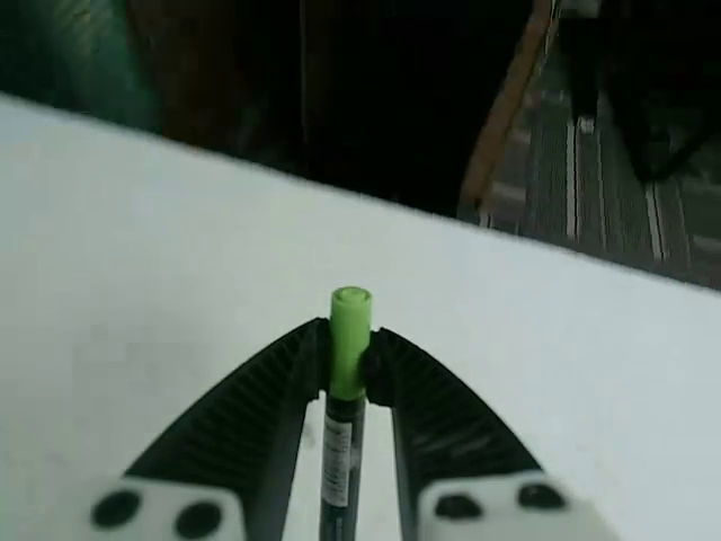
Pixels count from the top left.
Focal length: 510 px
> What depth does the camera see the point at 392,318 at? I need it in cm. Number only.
38.6
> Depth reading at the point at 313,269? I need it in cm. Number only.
40.4
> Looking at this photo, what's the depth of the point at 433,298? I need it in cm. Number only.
40.1
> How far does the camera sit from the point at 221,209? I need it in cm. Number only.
43.1
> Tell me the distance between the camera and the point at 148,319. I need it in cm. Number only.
36.2
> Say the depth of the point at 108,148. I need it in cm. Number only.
45.9
